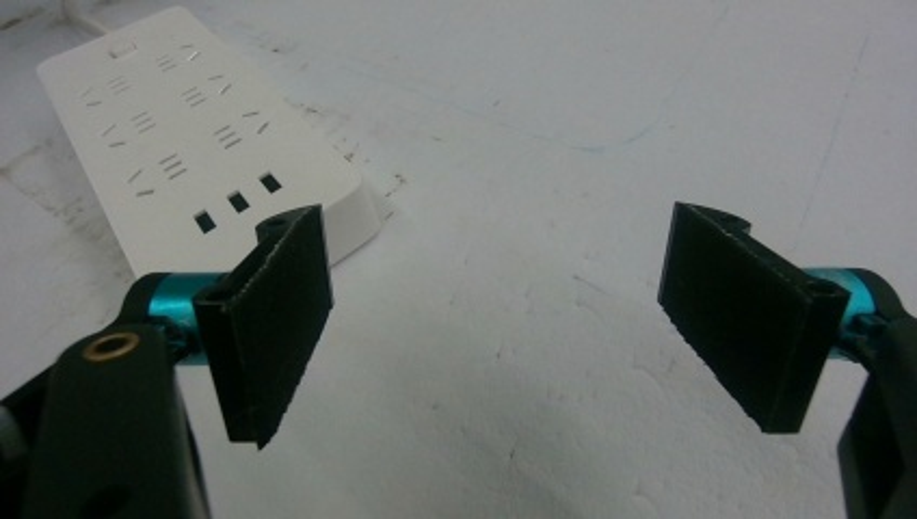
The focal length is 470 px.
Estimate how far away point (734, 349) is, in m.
0.09
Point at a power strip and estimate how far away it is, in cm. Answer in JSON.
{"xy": [202, 154], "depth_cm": 19.8}
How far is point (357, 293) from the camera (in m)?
0.18
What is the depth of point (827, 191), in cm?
18.9
